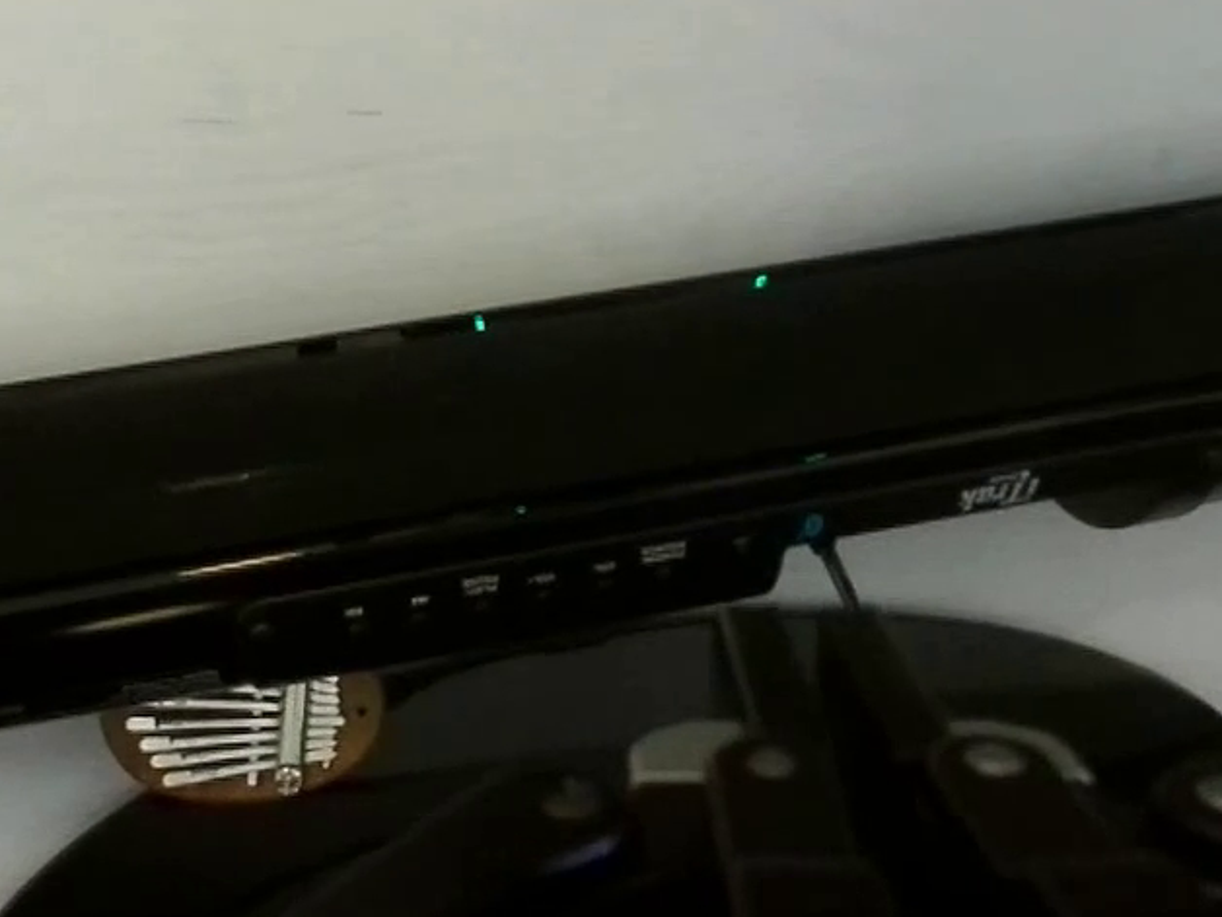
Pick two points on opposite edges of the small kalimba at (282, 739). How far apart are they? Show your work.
True size ≈ 6.8 cm
Endpoints: (114, 755), (385, 730)
Size in pixels = √((385 - 114)² + (755 - 730)²) = 272 px
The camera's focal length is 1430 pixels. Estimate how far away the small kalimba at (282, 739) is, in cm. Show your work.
Distance from the camera = focal length × true size / size in pixels = 1430 × 6.8 / 272 = 35.8 cm
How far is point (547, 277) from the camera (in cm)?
35.8
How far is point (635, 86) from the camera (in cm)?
34.7
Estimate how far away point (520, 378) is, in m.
0.30
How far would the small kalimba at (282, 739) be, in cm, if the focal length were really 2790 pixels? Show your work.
Distance from the camera = focal length × true size / size in pixels = 2790 × 6.8 / 272 = 69.8 cm
